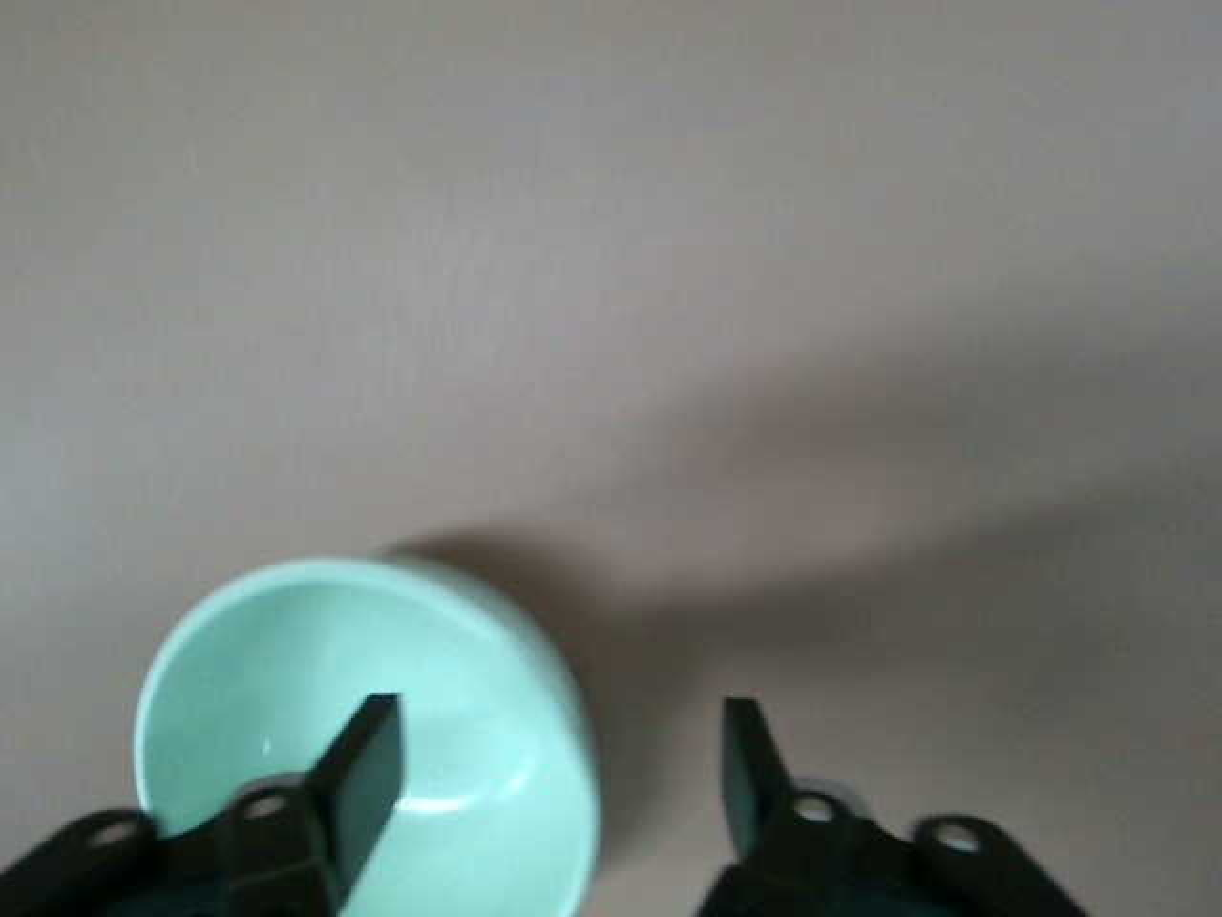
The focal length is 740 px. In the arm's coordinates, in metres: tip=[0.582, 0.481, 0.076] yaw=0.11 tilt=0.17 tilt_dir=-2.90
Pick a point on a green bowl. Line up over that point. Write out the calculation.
Green bowl: at (273, 660)
Going straight down, the gripper lands at: (619, 613)
Gap right in the image ≈ -0.108 m
Gap up in the image ≈ -0.012 m
Image right, in the arm's axes = (cos(yaw), sin(yaw)) = (cos(0.11), sin(0.11)) = (0.994, 0.110)
Image up, in the arm's axes = (-sin(yaw), cos(yaw)) = (-0.110, 0.994)
Move = gap right × image right + gap up × image up = -0.108 × (0.994, 0.110) + (-0.012) × (-0.110, 0.994) = (-0.106, -0.024) m
Goal = tip + move = (0.582, 0.481) + (-0.106, -0.024) = (0.476, 0.457) m
Length of the move = √((-0.106)² + (-0.024)²) = 0.109 m
Lined up before the move (within 0.02 m)? 0.109 ≥ 0.02, so no
